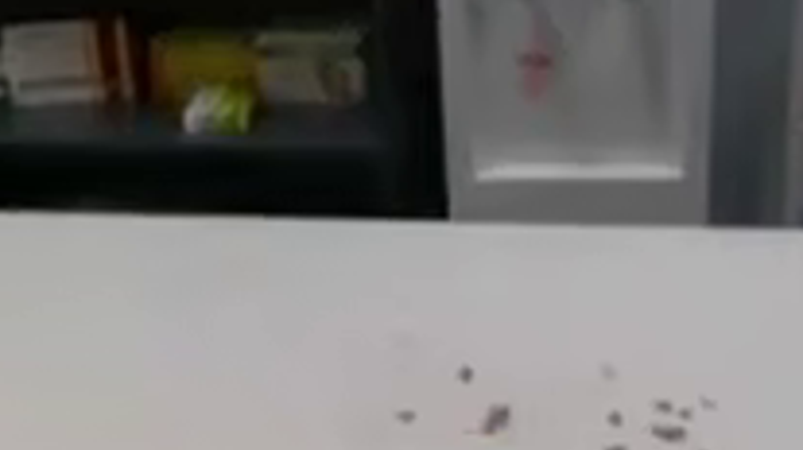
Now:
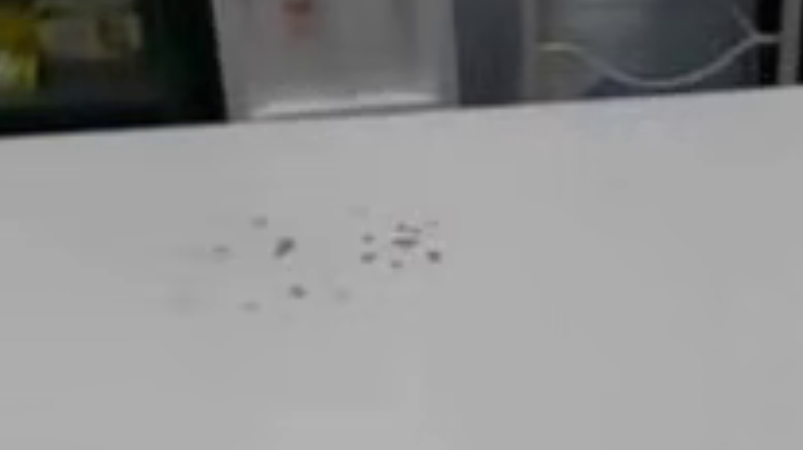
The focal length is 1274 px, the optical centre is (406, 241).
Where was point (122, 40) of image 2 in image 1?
[343, 85]
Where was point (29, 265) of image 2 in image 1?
[149, 409]
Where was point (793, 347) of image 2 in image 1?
out of view
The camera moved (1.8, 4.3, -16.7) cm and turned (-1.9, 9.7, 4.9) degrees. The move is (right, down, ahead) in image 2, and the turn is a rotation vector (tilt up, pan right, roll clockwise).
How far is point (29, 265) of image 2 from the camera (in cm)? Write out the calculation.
Same point in image 1: (149, 409)
Lens distortion: small
Corrected for the turn = (149, 409) rotated by (1.9, -9.7, -4.9) degrees = (-69, 405)
Shift in y = 405 − 265 = 140 px
Pixels from centre = 405 − 241 = 164 px
Depth = (focal length × move down − pixels from centre × move ahead) ÷ shift = (1274 × 4.3 − 164 × (-16.7)) ÷ 140 = (5478.2 − (-2738.8)) ÷ 140 = 8217 ÷ 140 = 58.7 cm
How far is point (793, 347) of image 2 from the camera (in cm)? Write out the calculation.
Same point in image 1: out of view, so can't triangulate
Depth by eye ≈ 48.0 cm
